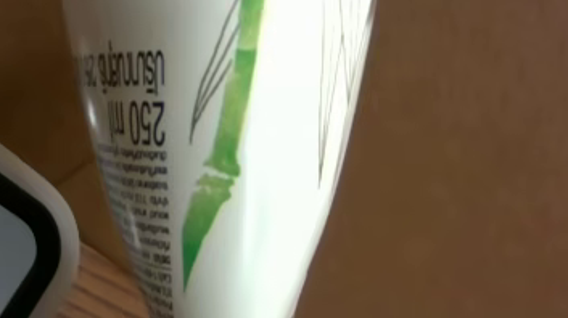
Question: Check which of point (489, 69) and point (546, 246) is farther from the camera. Answer in a sentence.
Answer: That would be point (546, 246).

Question: For my depth test, please say which of point (533, 32) and point (144, 87) is the farther object. Answer in a sentence.
Answer: I think point (533, 32).

Question: Find the distance between point (546, 236) and the camera. Measure in cm. Tell me briefly.
Answer: 23.0 cm from the camera.

